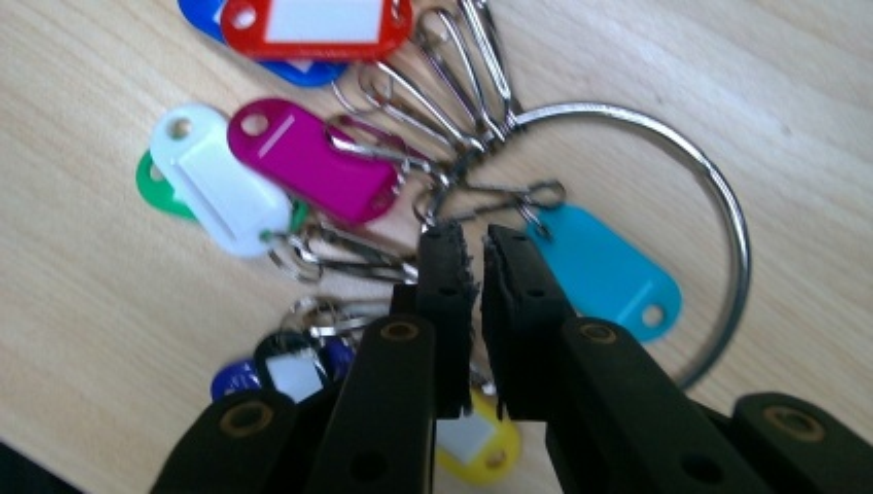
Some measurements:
To grab the magenta tag at pixel (x=344, y=182) from the side while staying clear of the blue tag at pixel (x=620, y=289), approach from its left or right side, camera's view? Answer: left
Would pushing the magenta tag at pixel (x=344, y=182) to the right, as seen from the camera, move it toward the blue tag at pixel (x=620, y=289)? Answer: yes
